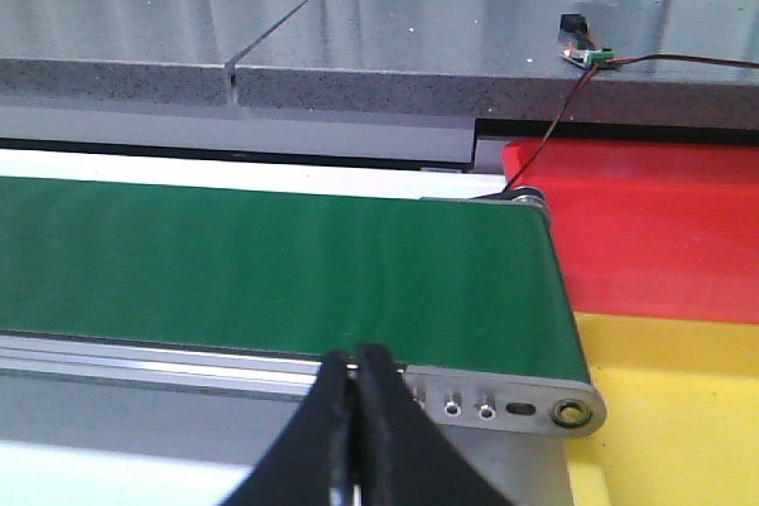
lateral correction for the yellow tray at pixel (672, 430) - right
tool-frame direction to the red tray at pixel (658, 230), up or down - down
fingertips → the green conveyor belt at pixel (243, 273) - 21.1 cm
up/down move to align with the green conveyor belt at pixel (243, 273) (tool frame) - down 6.3 cm
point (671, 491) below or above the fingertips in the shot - below
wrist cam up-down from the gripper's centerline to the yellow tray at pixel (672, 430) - down 13.5 cm
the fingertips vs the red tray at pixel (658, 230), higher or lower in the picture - lower
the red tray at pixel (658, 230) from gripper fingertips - 43.4 cm
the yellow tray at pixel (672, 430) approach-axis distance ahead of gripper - 16.1 cm
